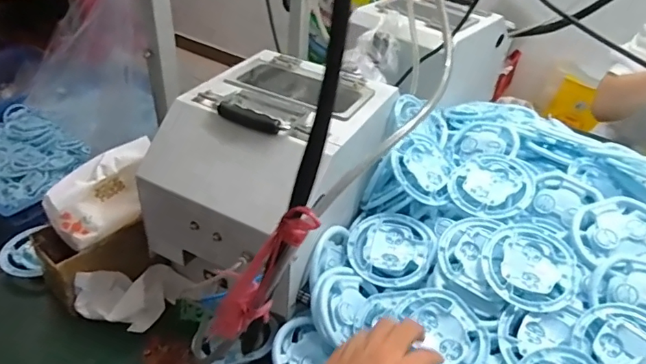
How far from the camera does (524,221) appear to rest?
609 millimetres

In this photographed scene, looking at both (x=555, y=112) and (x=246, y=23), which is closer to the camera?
(x=246, y=23)

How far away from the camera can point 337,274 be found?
0.571 meters

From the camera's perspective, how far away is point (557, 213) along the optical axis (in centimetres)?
60.4

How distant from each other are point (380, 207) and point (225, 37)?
55.0 cm

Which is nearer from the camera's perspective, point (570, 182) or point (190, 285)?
point (570, 182)

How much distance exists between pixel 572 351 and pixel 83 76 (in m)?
0.743

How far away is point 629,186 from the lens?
2.141 ft

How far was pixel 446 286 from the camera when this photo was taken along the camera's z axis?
55.6cm

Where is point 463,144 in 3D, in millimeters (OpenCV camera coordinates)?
(217, -58, 743)

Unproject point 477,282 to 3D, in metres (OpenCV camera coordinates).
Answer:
(0.177, 0.115, 0.551)

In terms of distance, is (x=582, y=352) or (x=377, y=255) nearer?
(x=582, y=352)

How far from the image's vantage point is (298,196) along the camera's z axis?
1.080 feet

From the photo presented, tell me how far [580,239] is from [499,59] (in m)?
0.577

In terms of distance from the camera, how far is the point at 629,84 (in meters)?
1.046

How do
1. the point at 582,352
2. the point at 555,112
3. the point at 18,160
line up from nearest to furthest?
the point at 582,352
the point at 18,160
the point at 555,112

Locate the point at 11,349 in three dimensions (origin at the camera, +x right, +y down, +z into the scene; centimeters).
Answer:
(-38.8, 20.8, 60.1)

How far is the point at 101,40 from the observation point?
27.18 inches

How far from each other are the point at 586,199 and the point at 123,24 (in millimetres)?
677

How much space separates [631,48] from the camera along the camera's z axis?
107.0 cm

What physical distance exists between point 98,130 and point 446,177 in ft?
4.275

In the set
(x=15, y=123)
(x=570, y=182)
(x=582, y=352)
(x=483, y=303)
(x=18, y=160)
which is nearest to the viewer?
(x=582, y=352)

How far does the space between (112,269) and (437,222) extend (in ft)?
1.430
